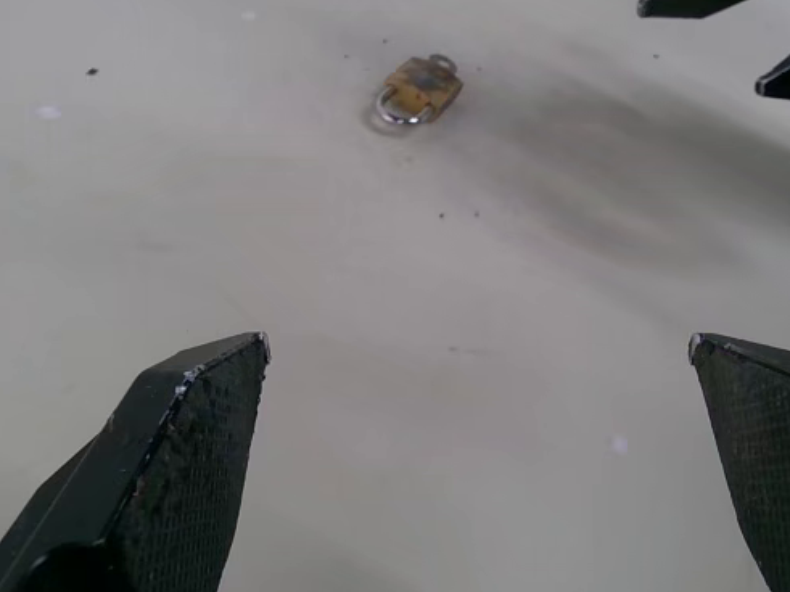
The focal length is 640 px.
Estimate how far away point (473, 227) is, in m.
0.210
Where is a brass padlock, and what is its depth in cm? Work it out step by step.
Position in the image: (419, 90)
Edges: (398, 70), (441, 113)
Apparent size = sqrt((441 - 398)^2 + (113 - 70)^2) = 61 px
Physical size: about 2.4 cm
Distance from the camera = focal length * physical size / apparent size = 640 * 2.4 / 61 = 25.2 cm
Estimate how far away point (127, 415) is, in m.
0.070
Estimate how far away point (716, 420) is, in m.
0.095
